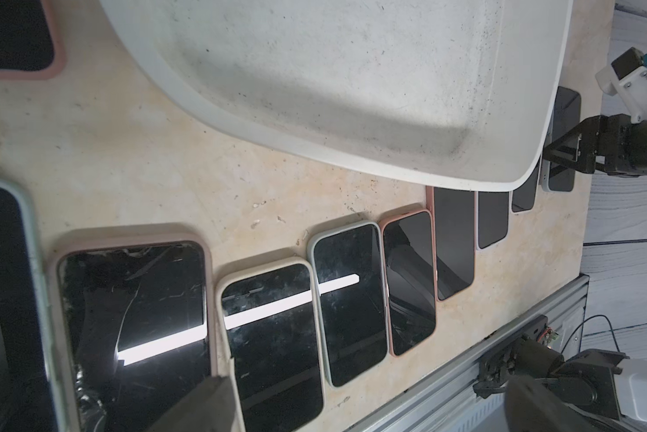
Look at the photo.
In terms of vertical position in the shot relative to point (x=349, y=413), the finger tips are further up.
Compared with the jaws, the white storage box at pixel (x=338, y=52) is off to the left.
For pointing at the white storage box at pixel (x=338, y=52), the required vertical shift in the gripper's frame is up.
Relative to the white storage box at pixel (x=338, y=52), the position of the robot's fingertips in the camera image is lower.
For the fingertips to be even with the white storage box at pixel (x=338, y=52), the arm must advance 20.2 centimetres.
